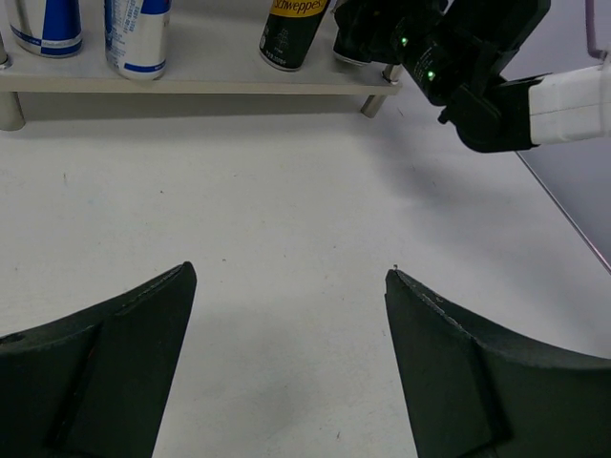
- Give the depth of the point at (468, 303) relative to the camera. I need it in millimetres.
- 437 millimetres
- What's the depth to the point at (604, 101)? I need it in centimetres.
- 28 centimetres
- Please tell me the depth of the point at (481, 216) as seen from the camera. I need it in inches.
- 22 inches
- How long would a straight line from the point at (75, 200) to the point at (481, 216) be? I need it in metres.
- 0.51 metres
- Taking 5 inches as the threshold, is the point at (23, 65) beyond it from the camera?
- yes
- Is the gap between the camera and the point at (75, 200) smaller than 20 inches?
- yes
